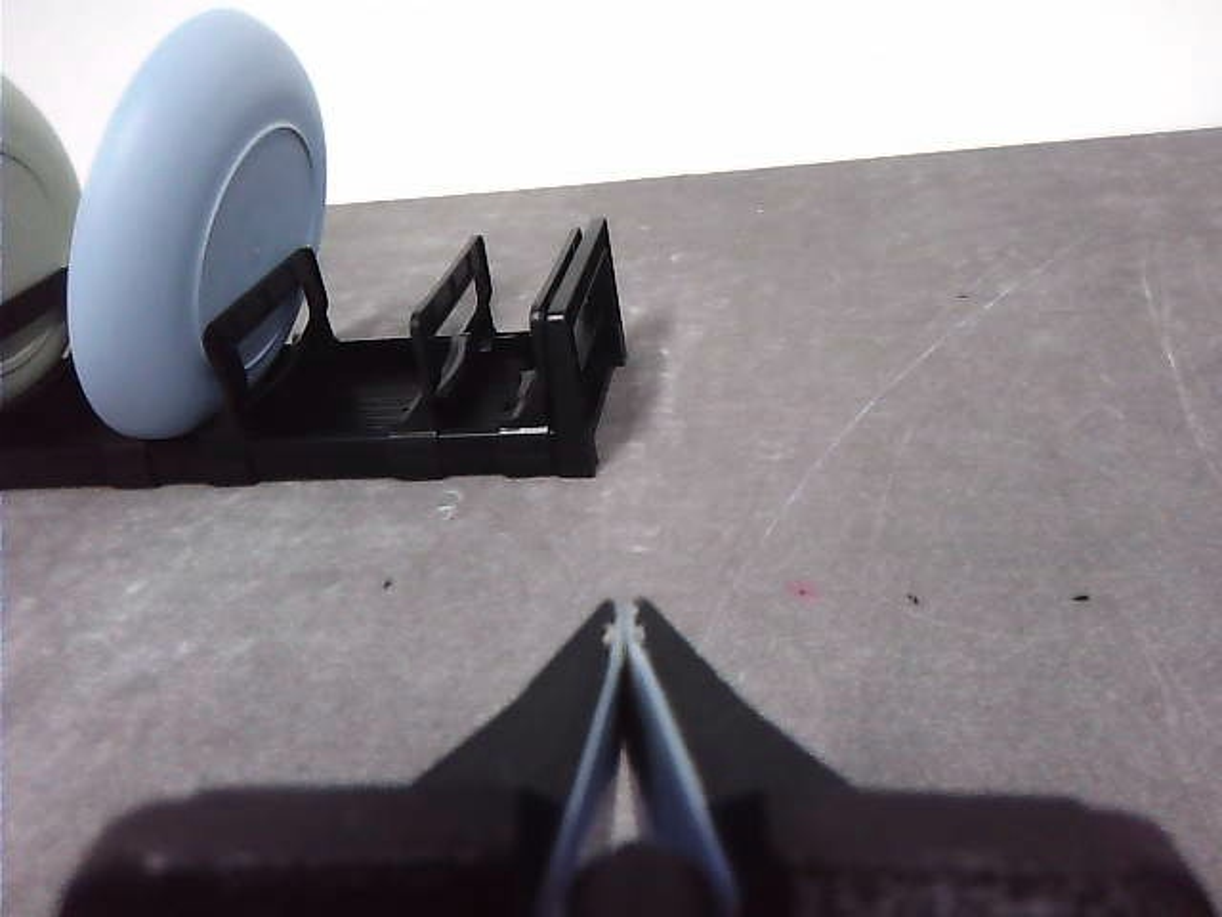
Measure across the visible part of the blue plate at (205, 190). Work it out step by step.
Actual size ≈ 17.4 cm
Edge pixels: (84, 390), (292, 54)
Size in pixels = √((292 − 84)² + (390 − 54)²) = 395 px
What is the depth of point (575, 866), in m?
0.085
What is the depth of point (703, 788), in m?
0.079
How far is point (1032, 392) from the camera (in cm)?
39.5
